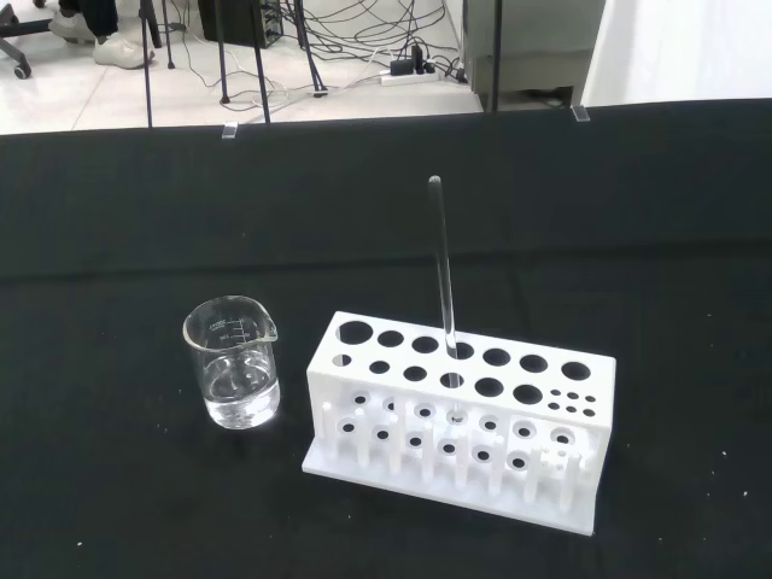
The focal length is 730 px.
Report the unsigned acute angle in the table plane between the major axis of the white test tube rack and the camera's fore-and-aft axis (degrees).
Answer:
72°
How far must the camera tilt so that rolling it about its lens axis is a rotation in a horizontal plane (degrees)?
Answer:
50°
